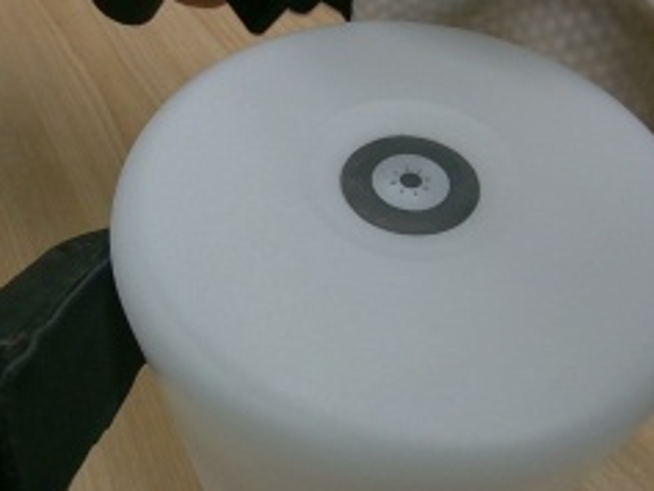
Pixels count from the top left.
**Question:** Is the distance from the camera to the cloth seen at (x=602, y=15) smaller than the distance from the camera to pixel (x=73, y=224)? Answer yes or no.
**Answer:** Yes

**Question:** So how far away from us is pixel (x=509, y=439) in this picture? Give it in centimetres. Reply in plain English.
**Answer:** The estimated depth of pixel (x=509, y=439) from the camera is 5.9 cm.

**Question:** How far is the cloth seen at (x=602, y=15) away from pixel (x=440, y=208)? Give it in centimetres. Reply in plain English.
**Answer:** The direct distance between the cloth seen at (x=602, y=15) and pixel (x=440, y=208) works out to 5.2 cm.

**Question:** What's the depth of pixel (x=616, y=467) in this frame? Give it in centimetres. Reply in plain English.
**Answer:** The camera sees pixel (x=616, y=467) at a depth of 17.8 cm.

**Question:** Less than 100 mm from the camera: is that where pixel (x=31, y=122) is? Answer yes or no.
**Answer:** No

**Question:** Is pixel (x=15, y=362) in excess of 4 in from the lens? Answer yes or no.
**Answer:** No

